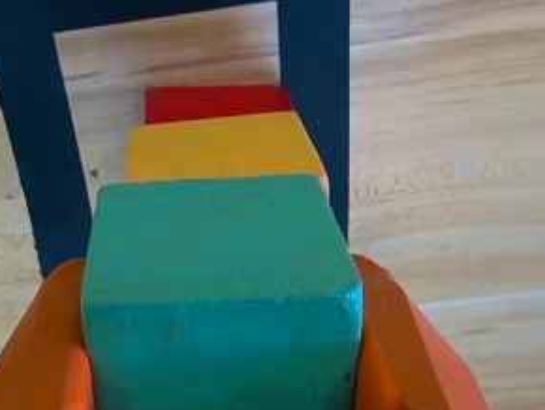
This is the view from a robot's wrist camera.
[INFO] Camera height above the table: 206 millimeters
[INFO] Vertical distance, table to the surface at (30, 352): 121 millimeters
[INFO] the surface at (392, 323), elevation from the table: 118 millimeters
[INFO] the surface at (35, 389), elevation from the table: 130 millimeters
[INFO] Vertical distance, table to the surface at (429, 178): 0 millimeters
